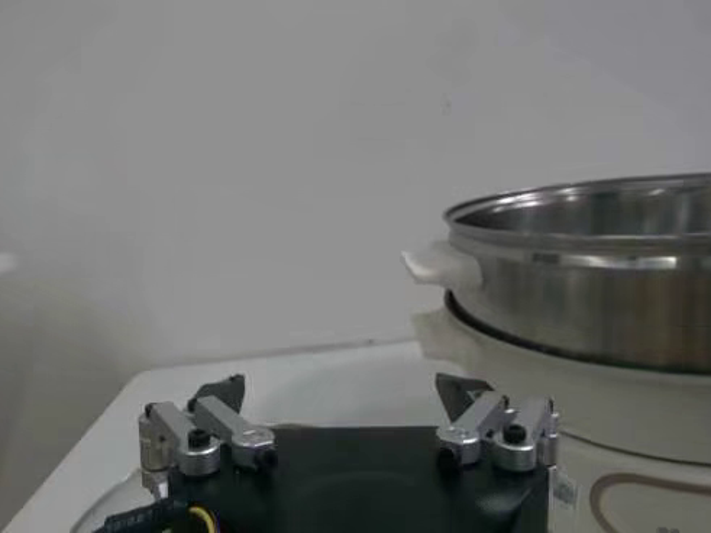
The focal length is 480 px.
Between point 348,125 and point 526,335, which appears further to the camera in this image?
point 348,125

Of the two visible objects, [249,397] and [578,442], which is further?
[249,397]

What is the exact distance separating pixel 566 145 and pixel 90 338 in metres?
0.741

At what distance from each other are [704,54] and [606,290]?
1.908 feet

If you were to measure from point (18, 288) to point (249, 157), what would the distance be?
40.1cm

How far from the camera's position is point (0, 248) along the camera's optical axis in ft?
2.127

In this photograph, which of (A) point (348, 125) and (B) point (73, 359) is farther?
(B) point (73, 359)

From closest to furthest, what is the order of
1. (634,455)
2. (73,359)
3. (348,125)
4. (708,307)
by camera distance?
(708,307) → (634,455) → (348,125) → (73,359)

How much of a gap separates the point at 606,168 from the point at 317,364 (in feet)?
1.572

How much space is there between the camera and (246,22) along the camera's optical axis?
1.979 feet

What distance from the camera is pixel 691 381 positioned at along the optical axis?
0.252 metres

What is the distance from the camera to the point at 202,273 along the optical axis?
0.678 m

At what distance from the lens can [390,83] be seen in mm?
633

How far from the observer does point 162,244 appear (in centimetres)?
66.3

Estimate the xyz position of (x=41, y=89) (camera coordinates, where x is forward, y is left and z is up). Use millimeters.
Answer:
(604, 422, 238)

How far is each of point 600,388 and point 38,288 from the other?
0.723 meters

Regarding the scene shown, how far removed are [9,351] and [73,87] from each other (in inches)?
16.09

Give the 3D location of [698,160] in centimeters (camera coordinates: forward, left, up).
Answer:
(68.6, -46.7, 14.5)

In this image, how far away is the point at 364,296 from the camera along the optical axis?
0.701 m

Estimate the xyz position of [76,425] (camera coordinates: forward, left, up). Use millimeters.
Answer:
(722, 449, -254)

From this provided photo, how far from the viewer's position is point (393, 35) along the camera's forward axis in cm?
61.9

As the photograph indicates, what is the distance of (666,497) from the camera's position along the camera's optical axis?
27.6cm

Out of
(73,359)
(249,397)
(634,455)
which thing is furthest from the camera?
(73,359)
